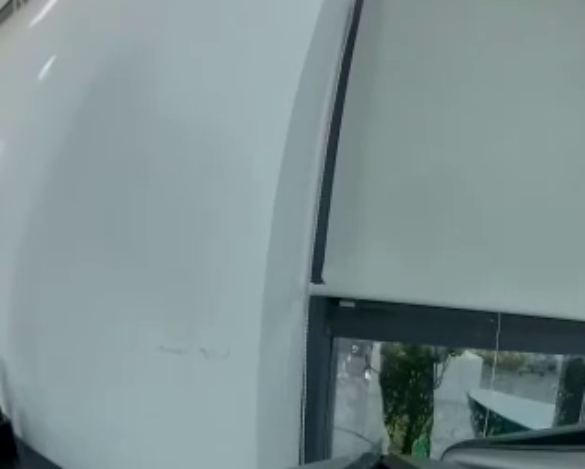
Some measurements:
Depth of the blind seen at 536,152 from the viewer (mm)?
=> Approximately 447 millimetres
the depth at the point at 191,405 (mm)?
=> Approximately 317 millimetres
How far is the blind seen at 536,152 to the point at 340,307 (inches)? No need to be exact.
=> Approximately 21 inches
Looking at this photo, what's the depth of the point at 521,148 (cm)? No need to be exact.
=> Approximately 46 centimetres
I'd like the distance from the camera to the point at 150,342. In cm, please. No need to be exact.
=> Approximately 35 centimetres
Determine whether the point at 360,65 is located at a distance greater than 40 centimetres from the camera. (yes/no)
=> Yes
